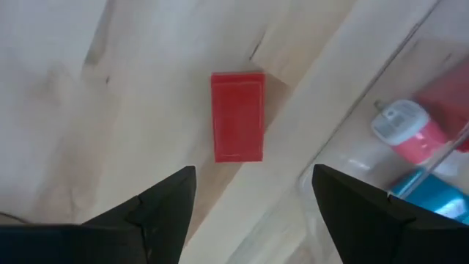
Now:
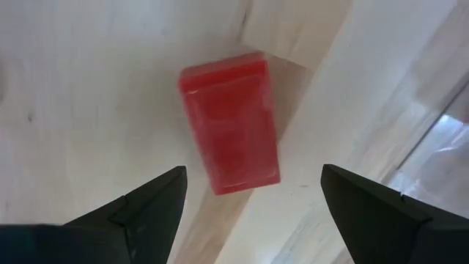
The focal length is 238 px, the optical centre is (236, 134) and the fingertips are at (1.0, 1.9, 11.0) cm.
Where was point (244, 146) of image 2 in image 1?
[242, 128]
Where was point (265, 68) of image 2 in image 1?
[263, 79]
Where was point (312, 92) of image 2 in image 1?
[291, 103]
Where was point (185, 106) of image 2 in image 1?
[211, 94]
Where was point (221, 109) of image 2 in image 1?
[232, 99]
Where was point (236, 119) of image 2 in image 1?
[240, 108]
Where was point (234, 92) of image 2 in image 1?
[242, 89]
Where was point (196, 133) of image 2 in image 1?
[213, 112]
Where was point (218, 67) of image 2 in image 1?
[235, 73]
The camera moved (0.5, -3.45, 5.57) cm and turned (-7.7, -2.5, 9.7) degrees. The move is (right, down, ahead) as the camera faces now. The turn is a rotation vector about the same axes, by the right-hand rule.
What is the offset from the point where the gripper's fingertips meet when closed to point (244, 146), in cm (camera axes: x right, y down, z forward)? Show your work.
In image 1: (242, 128)
Lens distortion: small
With the camera's turn undone = (242, 128) rotated by (7.7, 2.5, -9.7) degrees = (249, 94)
Shift in y = 94 - 146 = -52 px
Pixels from centre = 94 - 134 = -40 px
Depth = (focal length × move down - pixels from centre × move ahead) / shift = (238 × (-3.45) - (-40) × 5.57) / (-52) = (-821.1 - (-222.8)) / (-52) = -598.3 / (-52) = 11.5 cm
Right of the camera = (x - centre x) × depth / focal length = (244 - 236) × 11.5 / 238 = 0.4 cm
Down from the camera = (y - centre y) × depth / focal length = (146 - 134) × 11.5 / 238 = 0.6 cm
Offset = (right, down, depth) - fingertips = (0.4, 0.6, 11.5) - (1.0, 1.9, 11.0) = (-0.6, -1.3, 0.5) cm
Between the fingers? maybe
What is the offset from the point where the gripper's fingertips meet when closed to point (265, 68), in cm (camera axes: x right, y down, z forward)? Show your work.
In image 1: (263, 79)
Lens distortion: small
With the camera's turn undone = (263, 79) rotated by (7.7, 2.5, -9.7) degrees = (262, 39)
Shift in y = 39 - 68 = -29 px
Pixels from centre = 39 - 134 = -95 px
Depth = (focal length × move down - pixels from centre × move ahead) / shift = (238 × (-3.45) - (-95) × 5.57) / (-29) = (-821.1 - (-529.15)) / (-29) = -291.95 / (-29) = 10.1 cm
Right of the camera = (x - centre x) × depth / focal length = (265 - 236) × 10.1 / 238 = 1.2 cm
Down from the camera = (y - centre y) × depth / focal length = (68 - 134) × 10.1 / 238 = -2.8 cm
Offset = (right, down, depth) - fingertips = (1.2, -2.8, 10.1) - (1.0, 1.9, 11.0) = (0.2, -4.7, -0.9) cm
Between the fingers? no
